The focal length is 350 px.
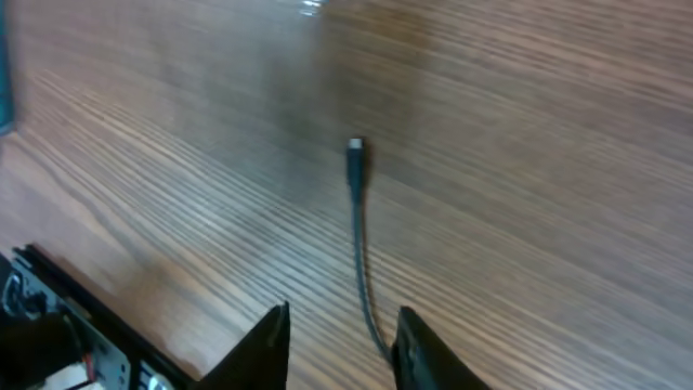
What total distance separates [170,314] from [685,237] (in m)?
0.387

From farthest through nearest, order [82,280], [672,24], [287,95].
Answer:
[82,280], [287,95], [672,24]

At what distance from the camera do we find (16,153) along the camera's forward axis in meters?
0.419

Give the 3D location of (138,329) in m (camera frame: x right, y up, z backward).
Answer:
(-0.220, -0.146, -0.374)

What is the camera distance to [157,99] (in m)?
0.293

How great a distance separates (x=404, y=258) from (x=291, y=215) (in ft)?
0.282

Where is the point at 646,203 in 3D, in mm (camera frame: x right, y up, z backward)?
(142, -4, -163)

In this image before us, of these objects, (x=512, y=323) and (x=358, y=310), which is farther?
(x=358, y=310)

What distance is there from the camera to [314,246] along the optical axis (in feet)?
0.822

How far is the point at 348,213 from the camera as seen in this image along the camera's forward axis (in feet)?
0.766

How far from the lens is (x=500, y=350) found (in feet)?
0.675

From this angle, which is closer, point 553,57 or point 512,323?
point 553,57

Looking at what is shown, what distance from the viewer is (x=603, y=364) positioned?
0.183 meters

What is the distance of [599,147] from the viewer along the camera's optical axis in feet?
0.547

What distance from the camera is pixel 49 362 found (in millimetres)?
344

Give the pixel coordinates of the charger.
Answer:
[358, 228]

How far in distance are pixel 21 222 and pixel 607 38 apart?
0.617 metres

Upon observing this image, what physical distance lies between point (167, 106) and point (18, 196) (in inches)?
12.19
